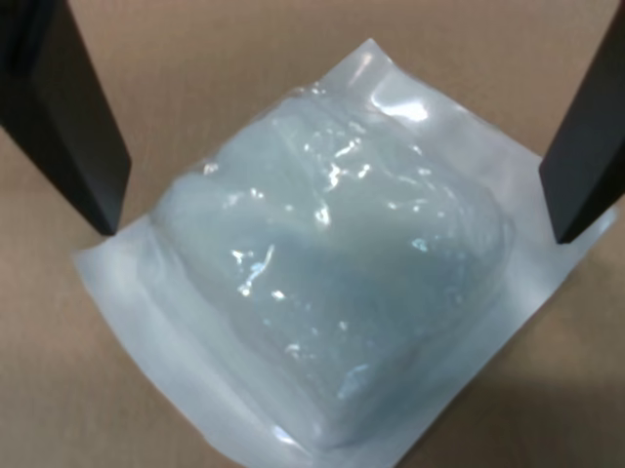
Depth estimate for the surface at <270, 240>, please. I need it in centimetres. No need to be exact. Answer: about 10 cm
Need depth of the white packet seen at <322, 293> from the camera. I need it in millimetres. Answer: about 95 mm
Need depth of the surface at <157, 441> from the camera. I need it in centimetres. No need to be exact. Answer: about 11 cm
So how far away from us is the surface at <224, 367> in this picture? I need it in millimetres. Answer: about 108 mm
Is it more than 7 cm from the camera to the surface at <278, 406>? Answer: yes
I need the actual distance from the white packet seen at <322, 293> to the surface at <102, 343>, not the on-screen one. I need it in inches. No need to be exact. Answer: about 2 in
